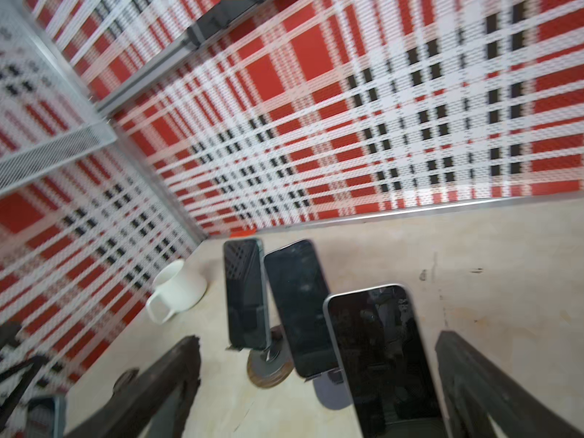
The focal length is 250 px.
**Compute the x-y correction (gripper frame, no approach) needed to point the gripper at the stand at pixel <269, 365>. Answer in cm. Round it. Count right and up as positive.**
(-8, -28)

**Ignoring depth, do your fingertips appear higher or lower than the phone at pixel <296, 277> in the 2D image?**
lower

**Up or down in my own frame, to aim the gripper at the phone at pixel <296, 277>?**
down

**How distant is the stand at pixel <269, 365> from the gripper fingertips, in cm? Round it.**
34

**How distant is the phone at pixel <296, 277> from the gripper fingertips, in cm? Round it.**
21

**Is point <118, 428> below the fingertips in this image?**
yes

